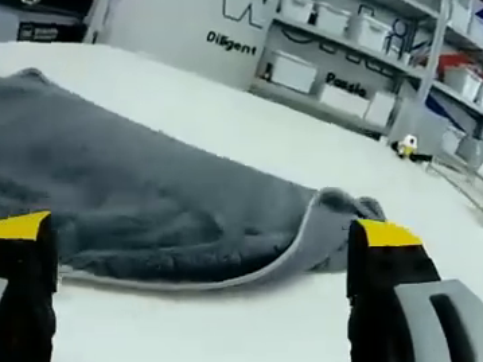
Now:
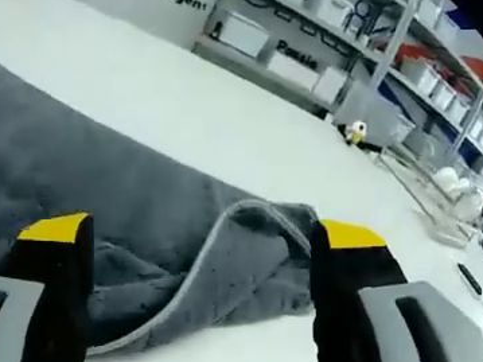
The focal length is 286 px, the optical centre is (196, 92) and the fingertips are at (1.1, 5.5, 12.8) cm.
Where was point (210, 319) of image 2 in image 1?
[305, 268]
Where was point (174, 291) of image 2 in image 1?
[289, 243]
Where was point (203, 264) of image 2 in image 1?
[306, 228]
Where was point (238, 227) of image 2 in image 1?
[325, 207]
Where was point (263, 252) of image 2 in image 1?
[343, 223]
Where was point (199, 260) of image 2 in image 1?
[303, 225]
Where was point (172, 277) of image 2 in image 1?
[286, 235]
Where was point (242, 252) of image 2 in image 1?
[329, 221]
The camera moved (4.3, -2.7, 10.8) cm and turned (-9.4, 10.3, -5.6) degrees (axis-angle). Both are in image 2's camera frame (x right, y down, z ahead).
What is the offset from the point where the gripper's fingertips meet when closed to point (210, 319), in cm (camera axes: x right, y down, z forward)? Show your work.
Same point in image 1: (305, 268)
Lens distortion: too large to triangulate
Depth by eye ≈ 15.1 cm
Right of the camera ≈ 1.0 cm
Down from the camera ≈ 15.7 cm
Offset = (right, down, depth) - fingertips = (1.0, 15.7, 15.1) - (1.1, 5.5, 12.8) = (-0.1, 10.2, 2.3) cm
Would closing now pinch that exact spot? no
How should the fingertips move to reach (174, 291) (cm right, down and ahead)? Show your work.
Same point in image 1: (289, 243)
Lens distortion: too large to triangulate
Depth by eye ≈ 15.3 cm
Right of the camera ≈ -1.5 cm
Down from the camera ≈ 13.0 cm
Offset = (right, down, depth) - fingertips = (-1.5, 13.0, 15.3) - (1.1, 5.5, 12.8) = (-2.6, 7.5, 2.5) cm
Would closing now pinch that exact spot? no
